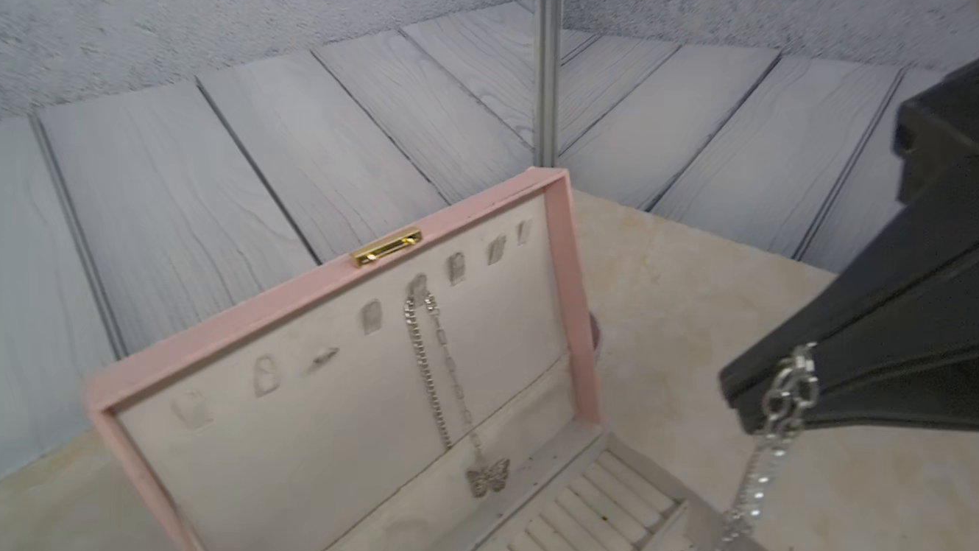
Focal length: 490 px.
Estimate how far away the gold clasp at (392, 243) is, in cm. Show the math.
Real size ≈ 3.3 cm
Edge pixels: (353, 260), (421, 232)
Apparent size = √((421 - 353)² + (260 - 232)²) = 74 px
Depth = focal length · real size / apparent size = 490 · 3.3 / 74 = 21.9 cm
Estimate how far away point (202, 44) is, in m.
0.463
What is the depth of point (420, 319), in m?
0.244
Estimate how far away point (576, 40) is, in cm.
74.6
